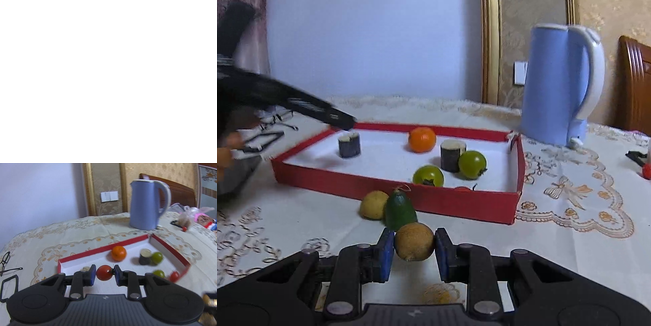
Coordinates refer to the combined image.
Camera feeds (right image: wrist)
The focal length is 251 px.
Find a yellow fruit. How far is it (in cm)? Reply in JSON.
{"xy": [374, 205], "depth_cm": 23.4}
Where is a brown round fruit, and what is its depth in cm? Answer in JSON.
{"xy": [414, 242], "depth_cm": 12.4}
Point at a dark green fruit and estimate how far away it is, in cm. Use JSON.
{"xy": [400, 210], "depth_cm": 20.5}
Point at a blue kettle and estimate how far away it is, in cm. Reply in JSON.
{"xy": [557, 85], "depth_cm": 38.3}
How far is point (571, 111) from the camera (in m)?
0.387
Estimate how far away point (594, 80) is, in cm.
31.0
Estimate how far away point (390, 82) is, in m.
1.138
